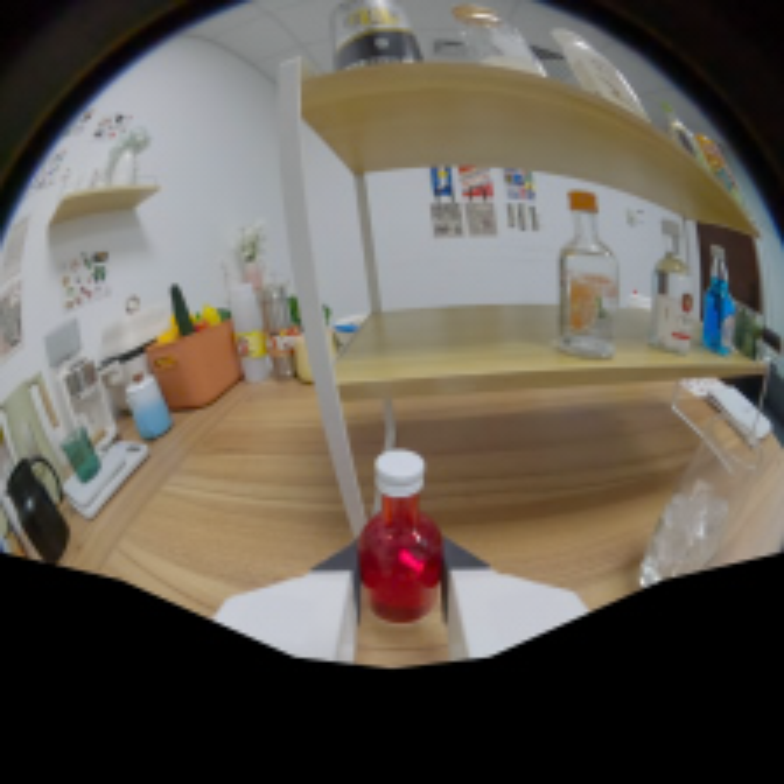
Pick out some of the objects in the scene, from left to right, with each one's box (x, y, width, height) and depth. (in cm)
- blue white bottle: [126, 374, 46, 67]; 41.5 cm
- brown storage basket: [147, 318, 95, 92]; 49.9 cm
- flower vase: [242, 259, 20, 35]; 118.3 cm
- clear glass bottle: [262, 280, 32, 102]; 55.3 cm
- wooden wall shelf: [336, 304, 427, 95]; 17.8 cm
- clear glass bottle: [556, 192, 64, 168]; 12.6 cm

